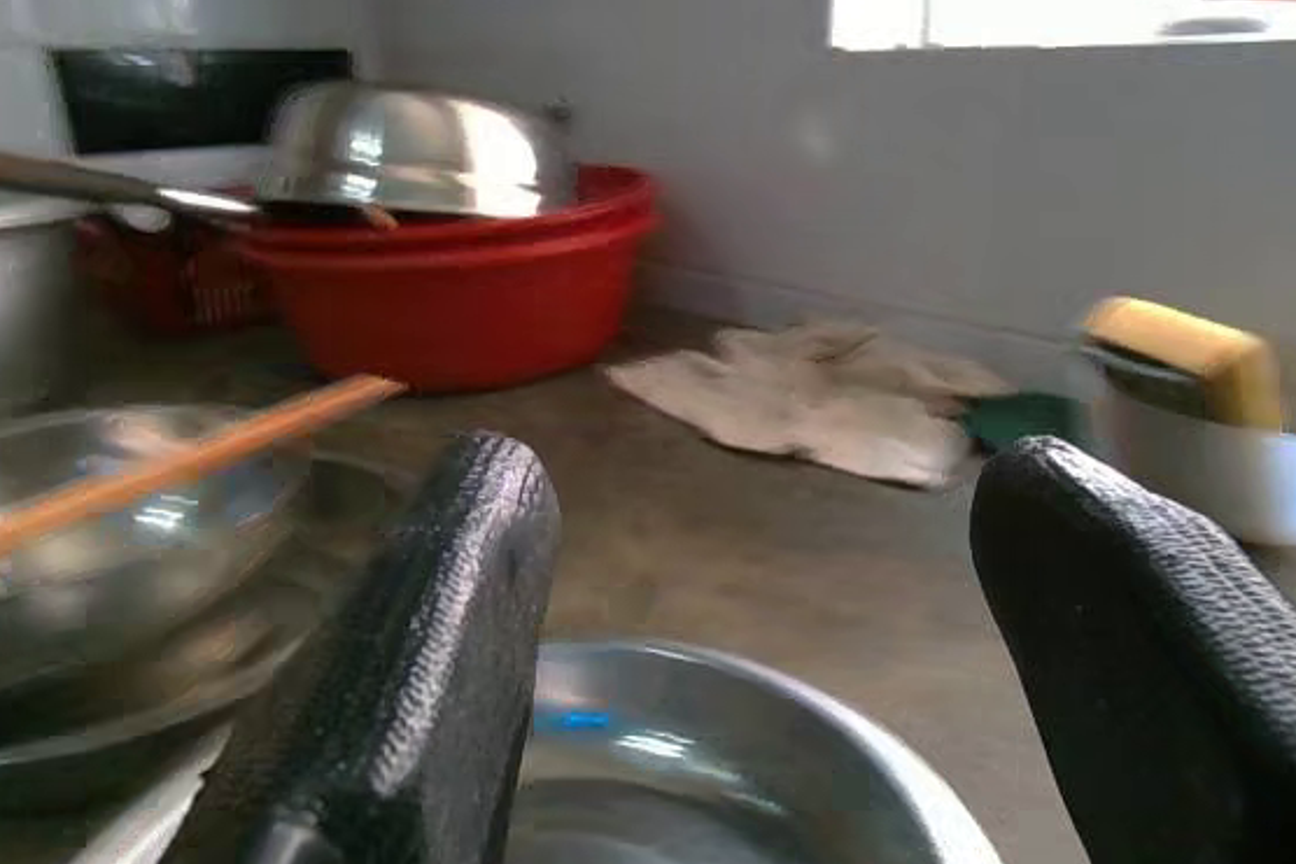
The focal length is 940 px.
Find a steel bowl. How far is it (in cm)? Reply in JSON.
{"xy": [416, 154], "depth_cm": 55.5}
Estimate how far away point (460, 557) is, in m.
0.073
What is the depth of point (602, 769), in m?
0.233
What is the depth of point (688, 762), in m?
0.229
